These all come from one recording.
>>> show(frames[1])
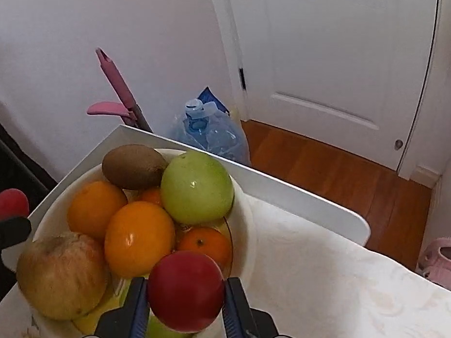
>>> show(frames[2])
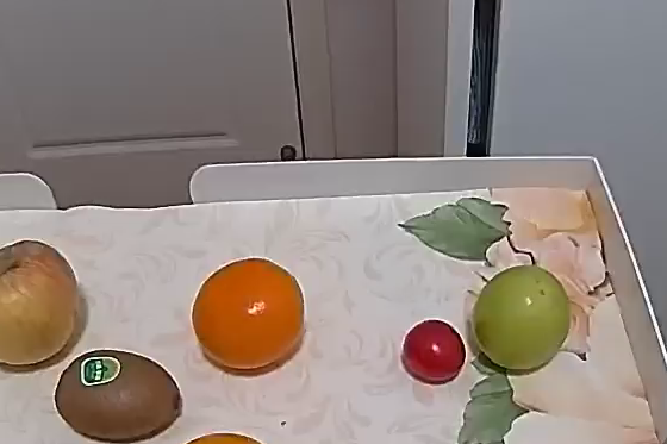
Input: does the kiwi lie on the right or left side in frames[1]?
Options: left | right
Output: left
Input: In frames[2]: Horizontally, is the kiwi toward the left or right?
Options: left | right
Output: left
